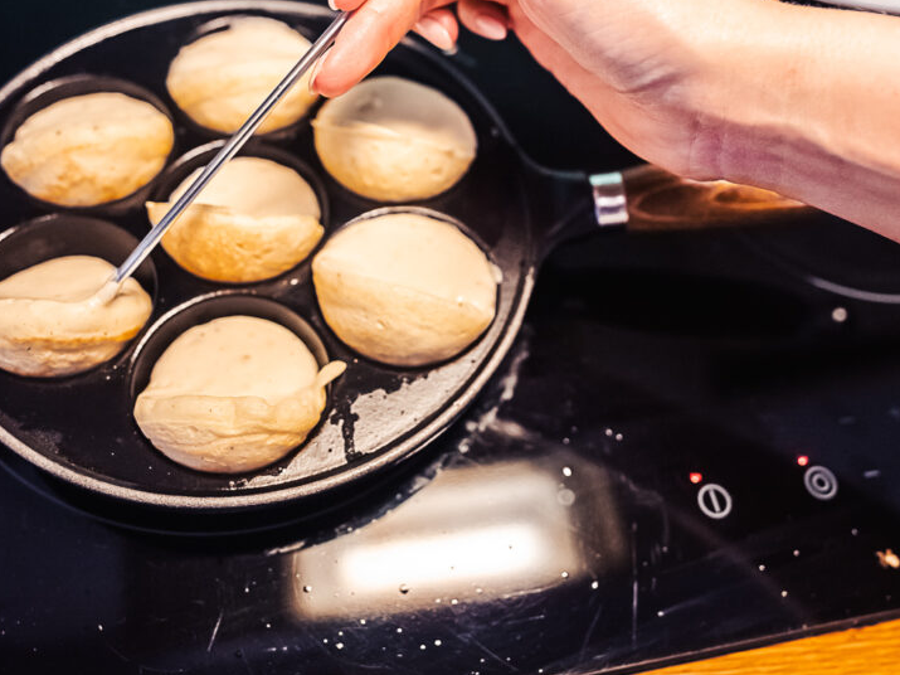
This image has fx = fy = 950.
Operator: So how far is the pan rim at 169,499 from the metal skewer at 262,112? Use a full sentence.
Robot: From the pan rim at 169,499 to the metal skewer at 262,112 it is 12 cm.
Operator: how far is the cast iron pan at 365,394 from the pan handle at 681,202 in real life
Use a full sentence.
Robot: Measured point to point, the pan handle at 681,202 and the cast iron pan at 365,394 are 14 cm apart.
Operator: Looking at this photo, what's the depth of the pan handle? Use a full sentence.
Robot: In this image, the depth of the pan handle is roughly 35 cm.
